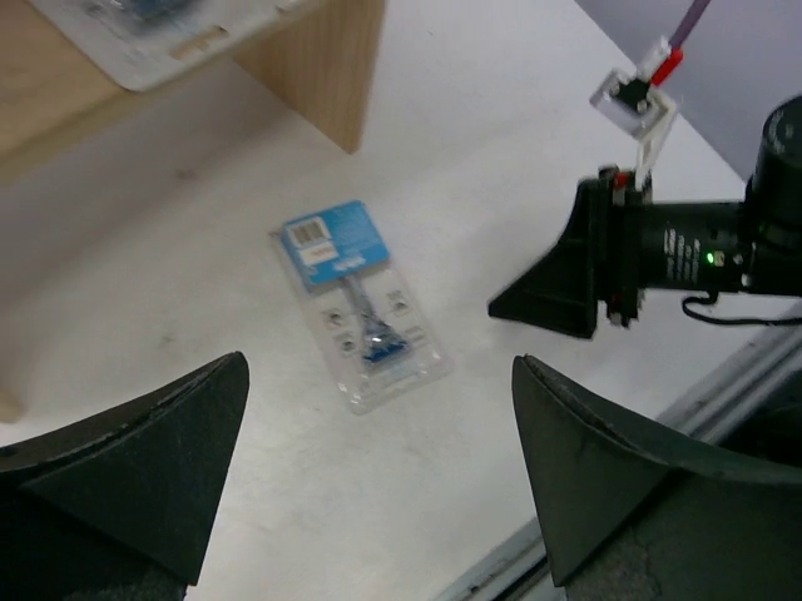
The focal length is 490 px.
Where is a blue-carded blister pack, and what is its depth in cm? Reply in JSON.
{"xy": [369, 326], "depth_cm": 45.4}
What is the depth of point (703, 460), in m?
0.073
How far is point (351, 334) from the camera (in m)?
0.448
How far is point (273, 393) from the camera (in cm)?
41.4
